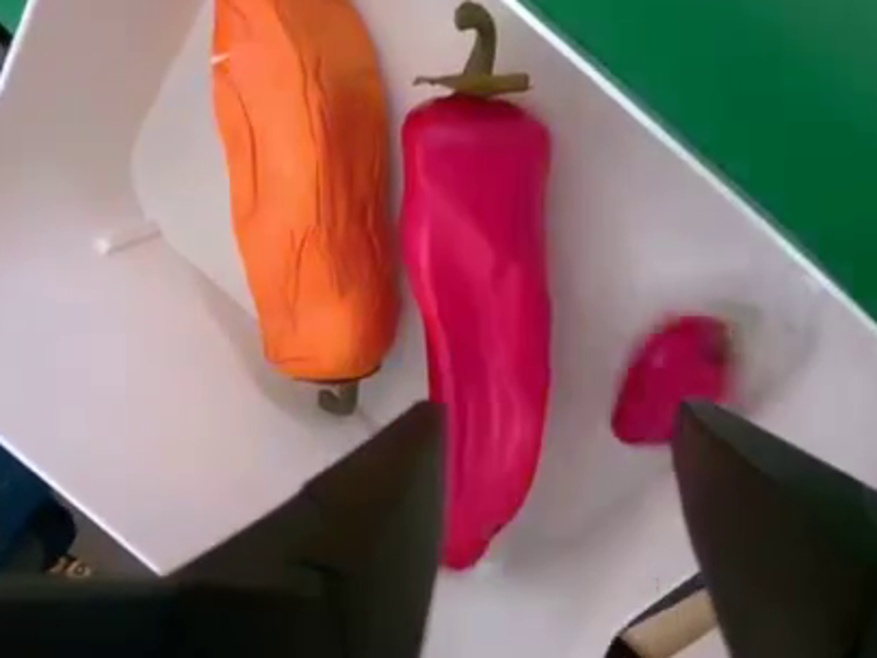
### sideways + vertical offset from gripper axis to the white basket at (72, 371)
Shift 122 millimetres left and 23 millimetres down.

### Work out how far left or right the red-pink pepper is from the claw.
About 17 millimetres left, I think.

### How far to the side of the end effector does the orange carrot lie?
Roughly 56 millimetres left for the orange carrot.

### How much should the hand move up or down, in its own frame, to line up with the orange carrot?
Roughly 31 millimetres up.

